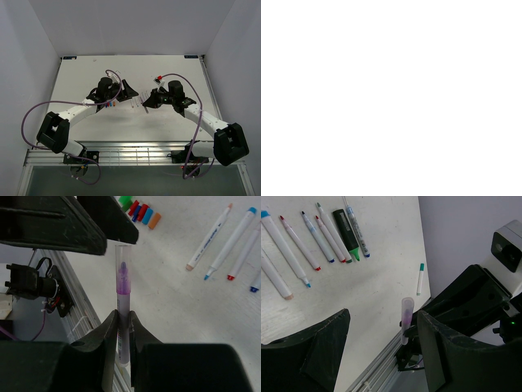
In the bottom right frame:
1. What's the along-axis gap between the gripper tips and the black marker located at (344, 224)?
20.6 cm
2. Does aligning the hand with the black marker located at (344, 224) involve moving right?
no
